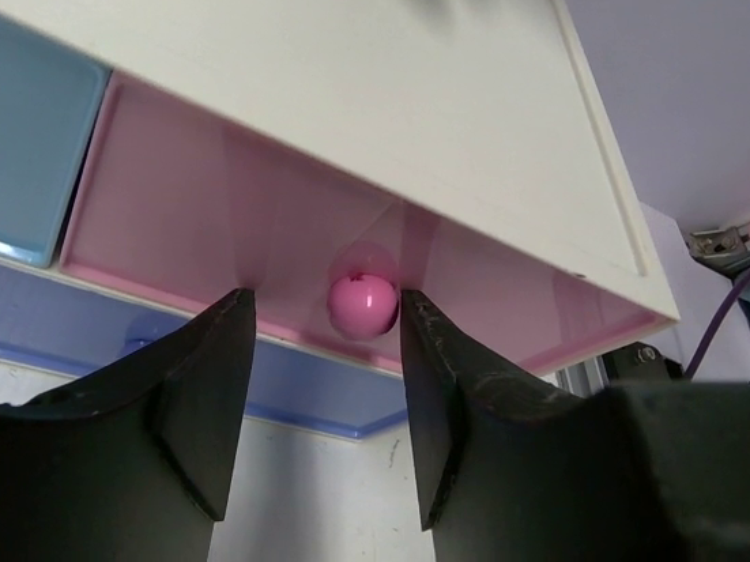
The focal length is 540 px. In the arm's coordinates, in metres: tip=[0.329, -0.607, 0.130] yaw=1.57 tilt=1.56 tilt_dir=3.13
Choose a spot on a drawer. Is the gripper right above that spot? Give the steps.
Drawer: at (8, 98)
Where the gripper would land: (325, 300)
Error right in the image ≈ -0.082 m
Error up in the image ≈ -0.004 m
Image right, in the arm's axes = (cos(yaw), sin(yaw)) = (cos(1.57), sin(1.57)) = (0.001, 1.000)
Image up, in the arm's axes = (-sin(yaw), cos(yaw)) = (-1.000, 0.001)
Move = error right · image right + error up · image up = -0.082 · (0.001, 1.000) + (-0.004) · (-1.000, 0.001) = (0.004, -0.082) m
New position = tip + move = (0.329, -0.607) + (0.004, -0.082) = (0.333, -0.689) m
Distance to move = √(0.004² + (-0.082)²) = 0.082 m
Lined up (within 0.02 m)? 0.082 ≥ 0.02, so no
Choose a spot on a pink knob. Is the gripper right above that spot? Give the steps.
Pink knob: at (362, 300)
Where the gripper would land: (325, 300)
Error right in the image ≈ 0.003 m
Error up in the image ≈ -0.006 m
Image right, in the arm's axes = (cos(yaw), sin(yaw)) = (cos(1.57), sin(1.57)) = (0.001, 1.000)
Image up, in the arm's axes = (-sin(yaw), cos(yaw)) = (-1.000, 0.001)
Move = error right · image right + error up · image up = 0.003 · (0.001, 1.000) + (-0.006) · (-1.000, 0.001) = (0.006, 0.003) m
New position = tip + move = (0.329, -0.607) + (0.006, 0.003) = (0.335, -0.604) m
Distance to move = √(0.006² + 0.003²) = 0.007 m
Lined up (within 0.02 m)? 0.007 < 0.02, so yes
